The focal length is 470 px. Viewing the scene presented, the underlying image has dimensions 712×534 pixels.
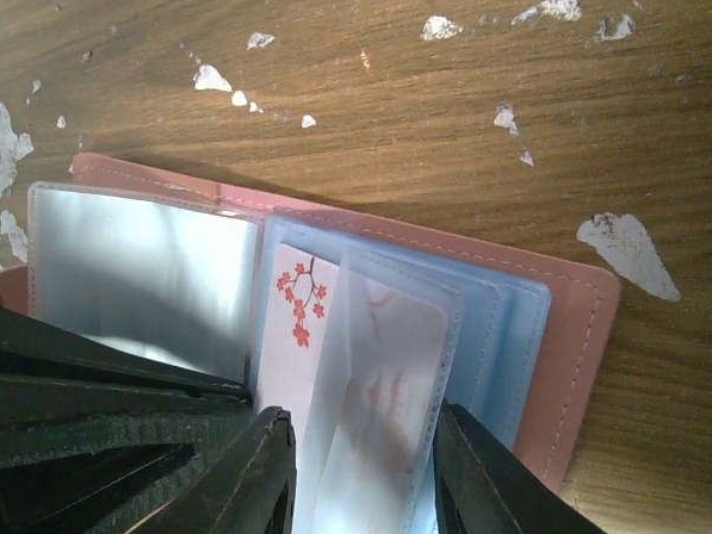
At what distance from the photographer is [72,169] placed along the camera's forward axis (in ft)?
0.534

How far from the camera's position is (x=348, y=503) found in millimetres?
107

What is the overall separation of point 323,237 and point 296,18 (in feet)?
0.187

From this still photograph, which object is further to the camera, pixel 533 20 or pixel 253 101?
pixel 253 101

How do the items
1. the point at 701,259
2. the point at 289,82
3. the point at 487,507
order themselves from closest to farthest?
1. the point at 487,507
2. the point at 701,259
3. the point at 289,82

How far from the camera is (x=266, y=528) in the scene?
7.9 centimetres

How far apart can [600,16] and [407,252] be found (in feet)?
0.203

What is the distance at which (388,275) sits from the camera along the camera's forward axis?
9.9 centimetres

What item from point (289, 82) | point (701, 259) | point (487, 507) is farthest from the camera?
point (289, 82)

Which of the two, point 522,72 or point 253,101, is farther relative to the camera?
point 253,101

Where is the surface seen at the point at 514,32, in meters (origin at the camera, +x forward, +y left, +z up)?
(0.098, -0.033, 0.049)

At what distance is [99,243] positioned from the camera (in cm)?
13.7

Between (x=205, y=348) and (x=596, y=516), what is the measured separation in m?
0.109

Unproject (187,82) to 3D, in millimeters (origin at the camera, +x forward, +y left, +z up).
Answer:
(137, 49, 54)

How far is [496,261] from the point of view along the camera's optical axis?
0.342 feet

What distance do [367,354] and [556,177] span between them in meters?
0.055

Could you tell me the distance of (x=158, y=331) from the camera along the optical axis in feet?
0.463

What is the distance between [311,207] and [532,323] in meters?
0.061

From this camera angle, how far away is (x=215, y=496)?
6.0 centimetres

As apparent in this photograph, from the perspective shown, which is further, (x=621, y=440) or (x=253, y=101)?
(x=253, y=101)

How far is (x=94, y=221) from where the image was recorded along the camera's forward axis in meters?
0.135

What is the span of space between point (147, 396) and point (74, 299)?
0.051 meters

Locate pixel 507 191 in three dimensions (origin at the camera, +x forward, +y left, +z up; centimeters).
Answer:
(10.2, -3.3, 1.7)
